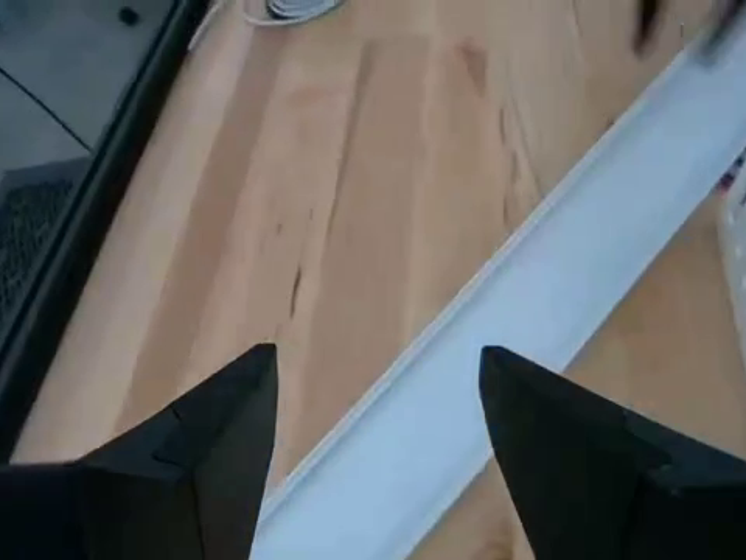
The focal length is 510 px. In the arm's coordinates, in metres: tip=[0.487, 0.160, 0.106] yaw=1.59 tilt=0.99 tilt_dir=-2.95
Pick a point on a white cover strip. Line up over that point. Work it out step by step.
White cover strip: at (372, 489)
Where the gripper would land: (436, 489)
Offset right in the picture ≈ -0.025 m
Offset up in the picture ≈ 0.001 m
Picture right, in the arm's axes = (cos(yaw), sin(yaw)) = (cos(1.59), sin(1.59)) = (-0.019, 1.000)
Picture up, in the arm's axes = (-sin(yaw), cos(yaw)) = (-1.000, -0.019)
Move = offset right × picture right + offset up × picture up = -0.025 × (-0.019, 1.000) + 0.001 × (-1.000, -0.019) = (-0.001, -0.025) m
Target = tip + move = (0.487, 0.160) + (-0.001, -0.025) = (0.486, 0.135) m
Distance to move = √((-0.001)² + (-0.025)²) = 0.025 m
Lined up before moving (within 0.02 m)? 0.025 ≥ 0.02, so no
